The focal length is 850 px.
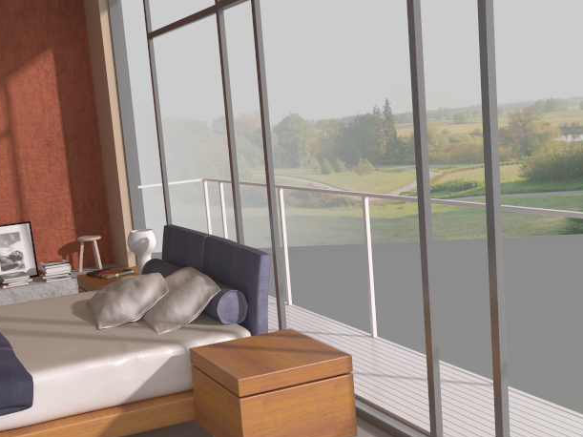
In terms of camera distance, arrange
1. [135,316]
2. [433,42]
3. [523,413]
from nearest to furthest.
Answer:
1. [523,413]
2. [135,316]
3. [433,42]

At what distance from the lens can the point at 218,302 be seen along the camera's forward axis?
4.50 metres

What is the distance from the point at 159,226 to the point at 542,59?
12.1 m

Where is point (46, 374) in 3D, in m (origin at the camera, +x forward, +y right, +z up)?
(3.94, -1.17, -0.74)

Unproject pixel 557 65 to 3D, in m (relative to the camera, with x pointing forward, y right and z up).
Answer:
(23.13, 7.05, 4.05)

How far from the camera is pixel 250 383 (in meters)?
3.60

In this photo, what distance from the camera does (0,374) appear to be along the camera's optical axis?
386 cm

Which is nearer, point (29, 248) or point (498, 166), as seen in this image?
point (498, 166)

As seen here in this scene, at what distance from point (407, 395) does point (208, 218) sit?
431 cm

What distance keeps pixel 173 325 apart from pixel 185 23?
2.72 meters

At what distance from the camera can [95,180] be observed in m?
8.64

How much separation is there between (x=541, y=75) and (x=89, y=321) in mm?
20462

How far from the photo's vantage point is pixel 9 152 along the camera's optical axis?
8.23 metres

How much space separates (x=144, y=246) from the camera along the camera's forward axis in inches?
240

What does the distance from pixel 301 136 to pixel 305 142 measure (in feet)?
0.72

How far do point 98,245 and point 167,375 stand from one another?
186 inches

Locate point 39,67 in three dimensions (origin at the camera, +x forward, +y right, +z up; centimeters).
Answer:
(831, -249, 149)

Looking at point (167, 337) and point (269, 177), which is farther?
point (269, 177)

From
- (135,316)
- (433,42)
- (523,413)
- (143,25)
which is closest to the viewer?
(523,413)

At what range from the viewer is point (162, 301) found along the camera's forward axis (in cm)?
473

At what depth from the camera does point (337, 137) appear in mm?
24732

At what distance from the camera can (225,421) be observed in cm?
378

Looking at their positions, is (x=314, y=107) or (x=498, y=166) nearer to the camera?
(x=498, y=166)
